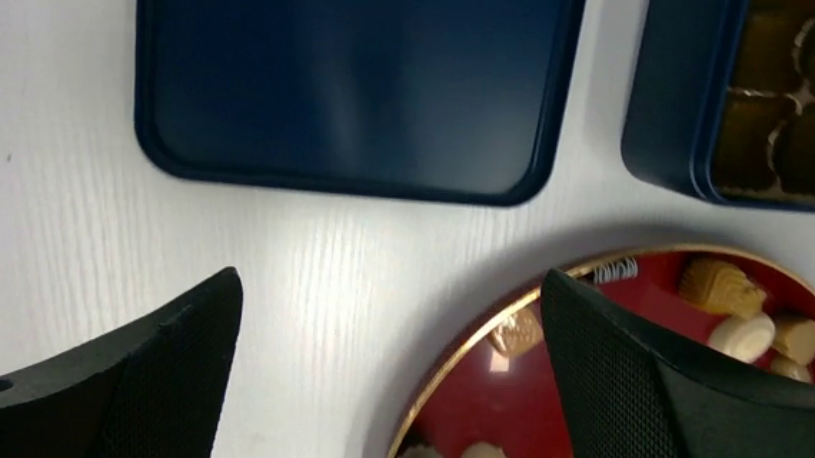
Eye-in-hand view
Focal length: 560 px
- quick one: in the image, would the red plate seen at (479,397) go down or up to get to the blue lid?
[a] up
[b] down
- a
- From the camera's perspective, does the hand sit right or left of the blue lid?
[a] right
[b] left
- a
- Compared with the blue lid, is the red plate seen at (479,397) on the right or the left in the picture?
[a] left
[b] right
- b
